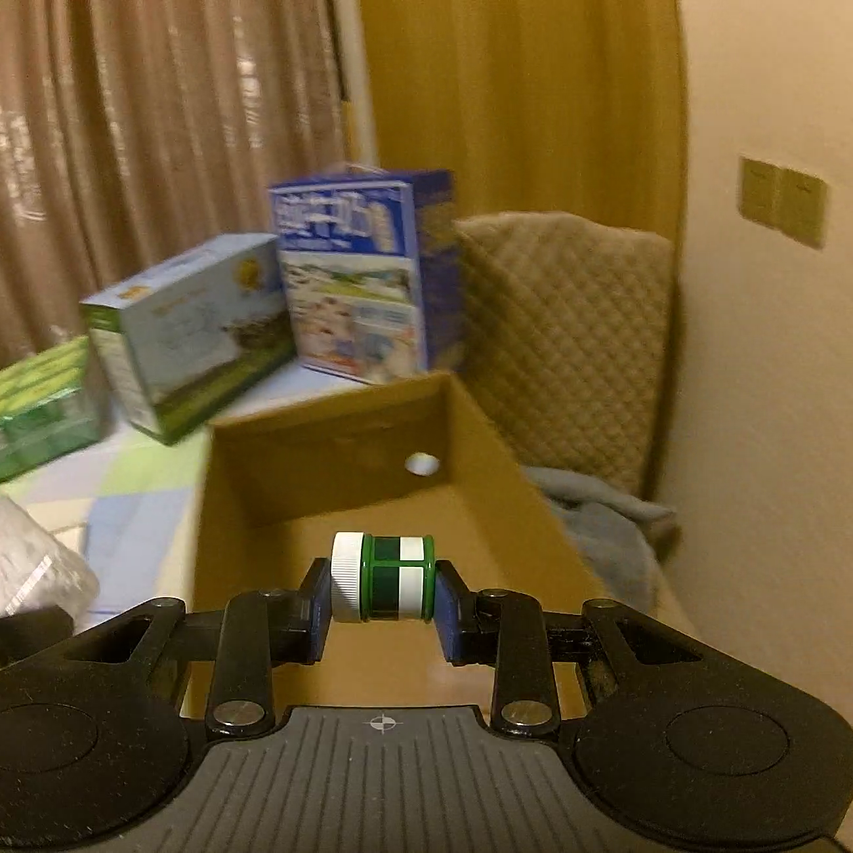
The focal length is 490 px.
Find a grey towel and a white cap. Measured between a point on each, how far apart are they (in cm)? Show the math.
Grey towel: pixel (611, 525), depth ≈ 71.2 cm
White cap: pixel (348, 543), depth ≈ 13.7 cm
Gap across the image ≈ 38.1 cm
Depth gap = 71.2 - 13.7 = 57.5 cm
Straight-line distance = √(gap across the image² + depth gap²) = √(38.1² + 57.5²) = 69.0 cm
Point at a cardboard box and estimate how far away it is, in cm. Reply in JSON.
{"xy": [370, 264], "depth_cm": 55.1}
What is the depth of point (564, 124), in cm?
55.8
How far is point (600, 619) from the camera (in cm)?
8.2
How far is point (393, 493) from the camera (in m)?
0.484
